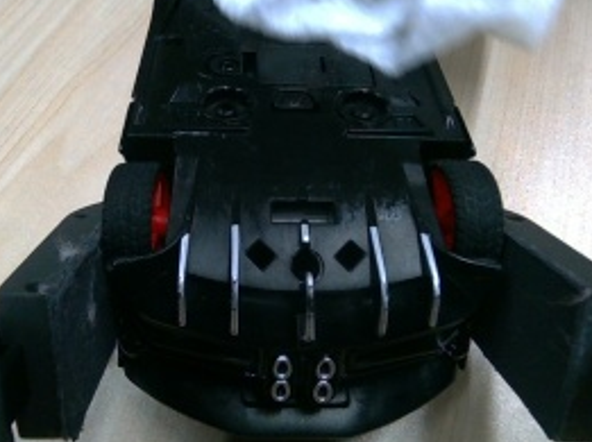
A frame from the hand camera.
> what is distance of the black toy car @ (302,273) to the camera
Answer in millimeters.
70
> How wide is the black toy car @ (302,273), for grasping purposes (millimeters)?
61
